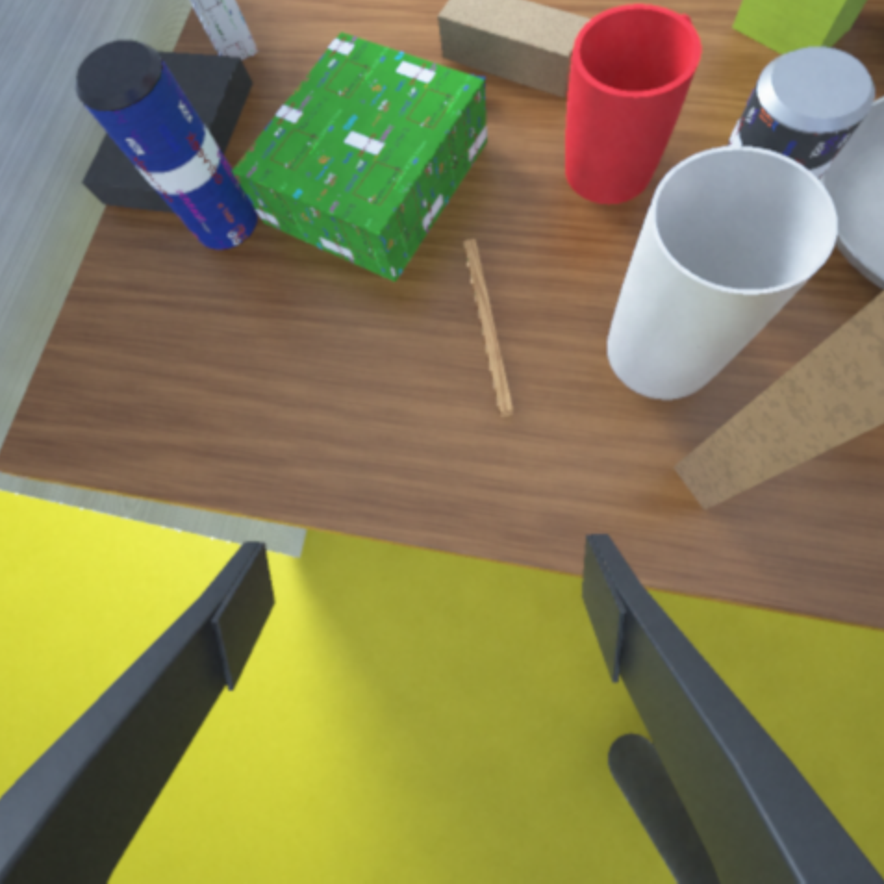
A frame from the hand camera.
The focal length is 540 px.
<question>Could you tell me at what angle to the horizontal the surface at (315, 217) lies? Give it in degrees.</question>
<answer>89</answer>
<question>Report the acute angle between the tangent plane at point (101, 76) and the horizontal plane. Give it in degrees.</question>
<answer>0</answer>
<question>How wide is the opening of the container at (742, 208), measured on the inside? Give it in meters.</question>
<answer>0.08</answer>
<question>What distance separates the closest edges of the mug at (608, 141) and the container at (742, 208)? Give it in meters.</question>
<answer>0.08</answer>
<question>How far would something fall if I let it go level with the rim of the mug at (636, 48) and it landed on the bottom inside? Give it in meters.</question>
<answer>0.09</answer>
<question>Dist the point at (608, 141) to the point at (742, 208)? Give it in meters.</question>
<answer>0.11</answer>
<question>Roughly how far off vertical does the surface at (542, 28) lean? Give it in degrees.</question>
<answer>90</answer>
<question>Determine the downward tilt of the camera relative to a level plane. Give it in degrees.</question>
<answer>72</answer>
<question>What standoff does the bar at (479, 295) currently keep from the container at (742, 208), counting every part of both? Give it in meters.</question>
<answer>0.07</answer>
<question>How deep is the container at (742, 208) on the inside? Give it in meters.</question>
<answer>0.13</answer>
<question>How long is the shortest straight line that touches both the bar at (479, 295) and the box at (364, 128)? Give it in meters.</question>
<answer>0.03</answer>
